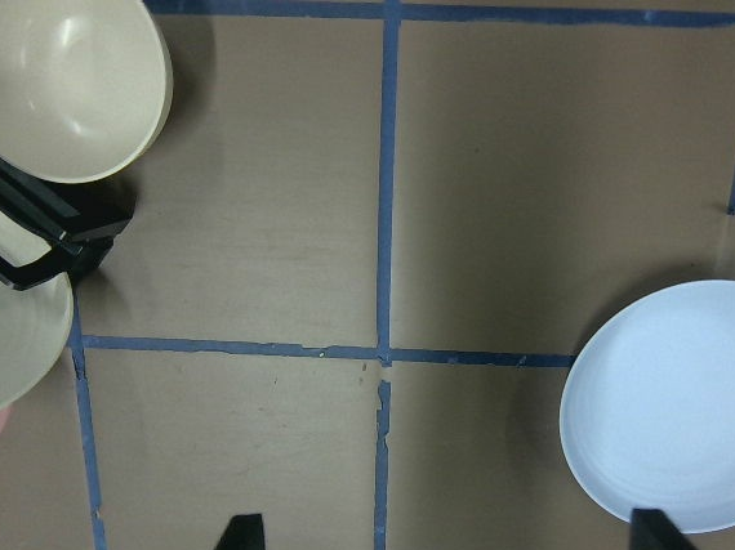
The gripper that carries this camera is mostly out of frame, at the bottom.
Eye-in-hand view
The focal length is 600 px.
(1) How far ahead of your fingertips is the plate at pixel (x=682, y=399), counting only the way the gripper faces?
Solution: 29.2 centimeters from the fingertips.
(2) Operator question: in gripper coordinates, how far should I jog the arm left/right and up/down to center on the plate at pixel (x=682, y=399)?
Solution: It's 20.7 centimeters to the right and 4.2 centimeters down in the gripper's frame.
